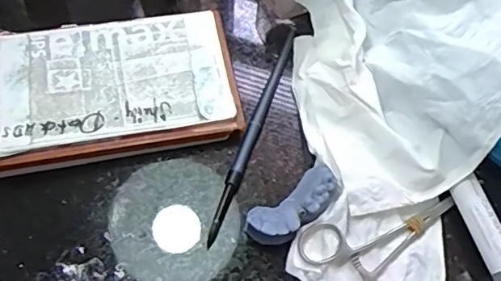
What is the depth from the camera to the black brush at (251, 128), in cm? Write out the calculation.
Opposite edges: (292, 26), (207, 249)
Actual size across the view: about 15.8 cm
Apparent size = sqrt((292 - 207)^2 + (249 - 26)^2) = 239 px
Focal length: about 530 px
Depth = focal length * actual size / apparent size = 530 * 15.8 / 239 = 35.0 cm
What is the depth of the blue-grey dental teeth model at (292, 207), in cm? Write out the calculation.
Opposite edges: (252, 238), (335, 176)
Actual size across the view: about 6.3 cm
Apparent size = sqrt((335 - 252)^2 + (238 - 176)^2) = 104 px
Depth = focal length * actual size / apparent size = 530 * 6.3 / 104 = 32.1 cm
